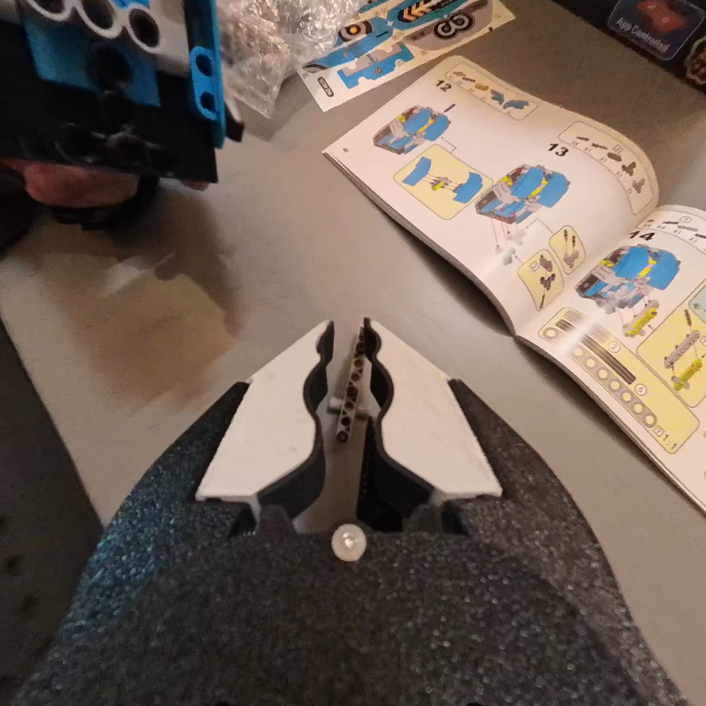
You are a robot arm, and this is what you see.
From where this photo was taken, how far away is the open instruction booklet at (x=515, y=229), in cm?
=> 17.3 centimetres
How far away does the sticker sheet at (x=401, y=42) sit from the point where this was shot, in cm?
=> 23.2 centimetres
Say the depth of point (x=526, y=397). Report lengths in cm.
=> 17.1 centimetres
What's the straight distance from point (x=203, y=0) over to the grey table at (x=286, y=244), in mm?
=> 128 millimetres
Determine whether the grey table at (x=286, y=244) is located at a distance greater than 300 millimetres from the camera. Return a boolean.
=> False
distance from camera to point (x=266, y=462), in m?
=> 0.070 metres
